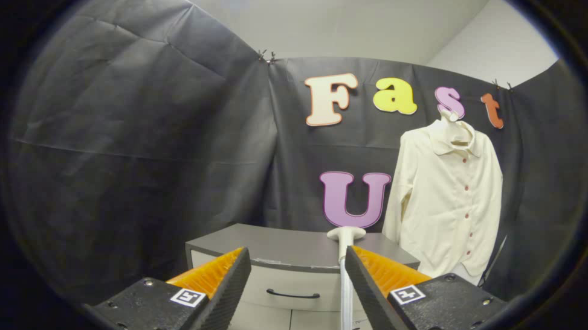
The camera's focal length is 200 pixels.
Along the viewing direction, how far away is the surface at 348,81?
a. 47 cm
b. 13 cm
c. 91 cm
d. 25 cm
c. 91 cm
From the camera, how far is the cream long-sleeved shirt at 446,199?
a. 69 cm
b. 44 cm
b. 44 cm
I need to know which is nearer the camera, the garment steamer at 345,236 or the dark curved handle at 292,295.
a. the garment steamer
b. the dark curved handle
b. the dark curved handle
I want the one farther from the camera, the bench at 286,245 or the surface at 301,295.
a. the surface at 301,295
b. the bench at 286,245
b. the bench at 286,245
Quick sanity check: the surface at 310,222 more than 200 cm out from the camera?
a. Yes
b. No
b. No
how far away is the surface at 250,163 from the camera in this shot
a. 76 cm
b. 48 cm
a. 76 cm
What's the depth to the surface at 382,47?
a. 202 cm
b. 338 cm
c. 564 cm
d. 121 cm
a. 202 cm
Which is the more faraway one, the surface at 388,245 or the surface at 437,84?
a. the surface at 437,84
b. the surface at 388,245
a. the surface at 437,84
